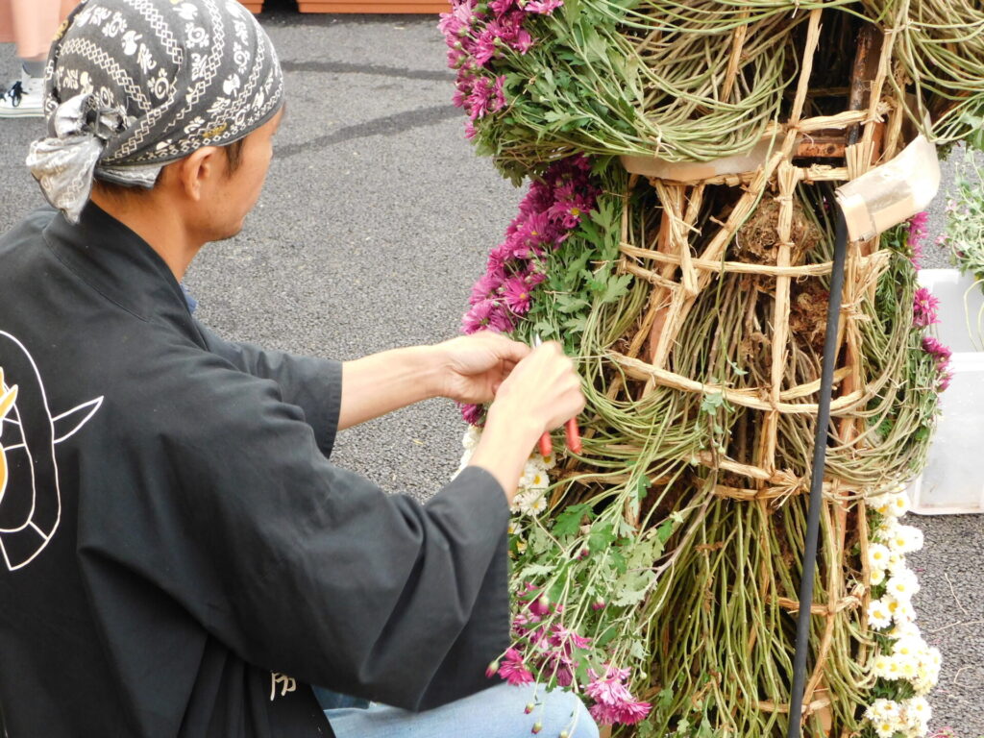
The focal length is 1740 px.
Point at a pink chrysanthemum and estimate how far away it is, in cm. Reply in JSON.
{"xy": [614, 699], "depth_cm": 188.4}
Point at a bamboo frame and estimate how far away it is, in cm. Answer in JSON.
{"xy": [782, 275], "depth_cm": 191.5}
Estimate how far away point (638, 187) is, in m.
1.994
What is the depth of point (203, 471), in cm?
164.8
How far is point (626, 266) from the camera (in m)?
1.986
